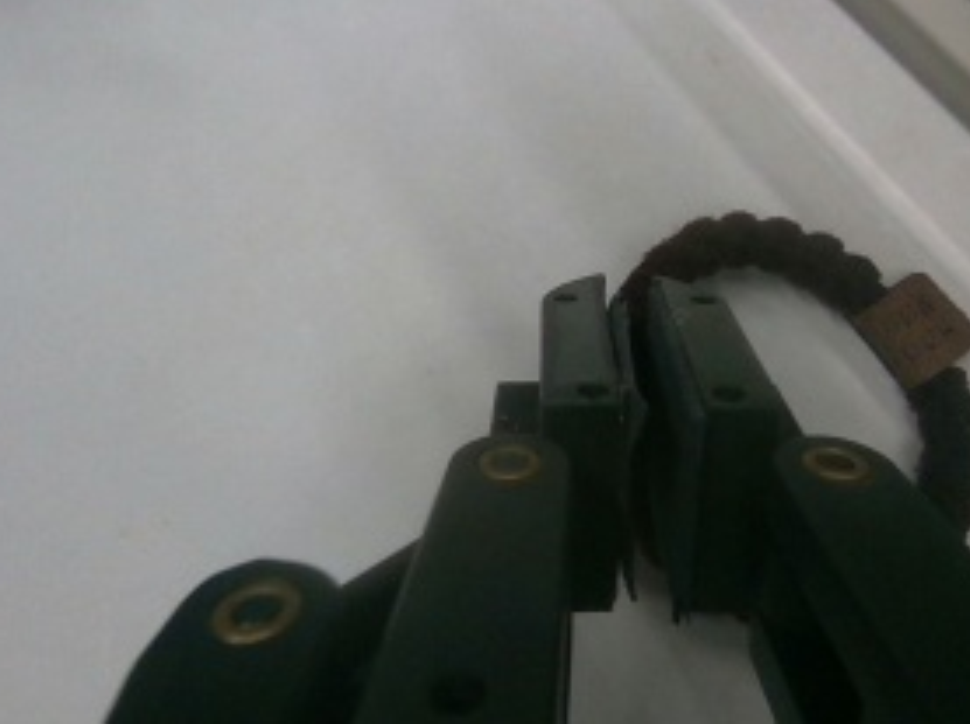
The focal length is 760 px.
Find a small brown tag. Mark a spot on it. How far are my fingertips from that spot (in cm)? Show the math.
Where the fingertips would meet: pixel (612, 348), depth ≈ 11.2 cm
Small brown tag: pixel (915, 330), depth ≈ 9.6 cm
Forward = object depth - fingertip depth = 9.6 - 11.2 = -1.6 cm
Right of the fingertips ≈ 3.7 cm
Down from the fingertips ≈ -0.3 cm
Total distance = sqrt(forward^2 + right^2 + down^2) = sqrt((-1.6)^2 + 3.7^2 + (-0.3)^2) = 4.0 cm
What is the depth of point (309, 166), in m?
0.133
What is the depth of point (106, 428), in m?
0.115
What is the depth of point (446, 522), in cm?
6.2
